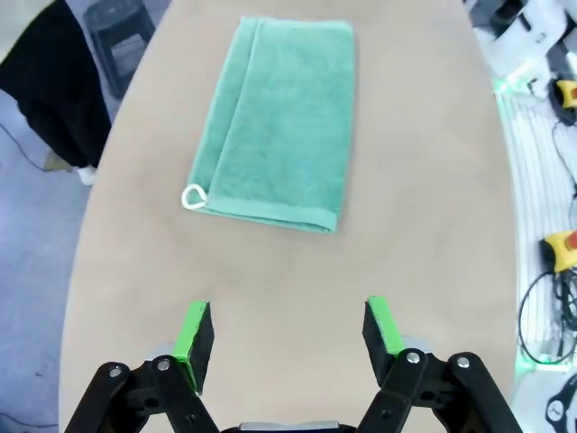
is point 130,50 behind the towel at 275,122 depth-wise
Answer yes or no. Yes.
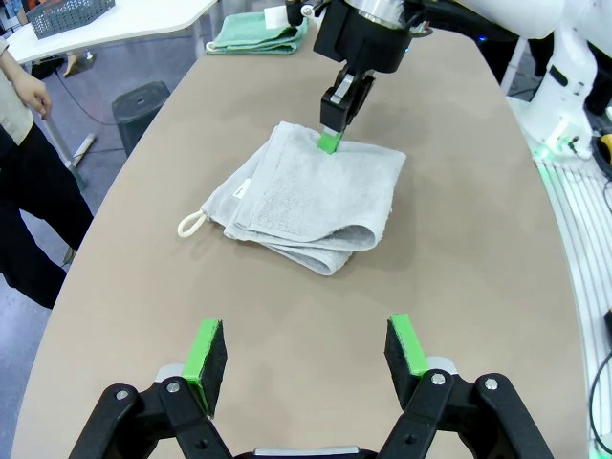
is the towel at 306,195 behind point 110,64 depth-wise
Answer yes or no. No.
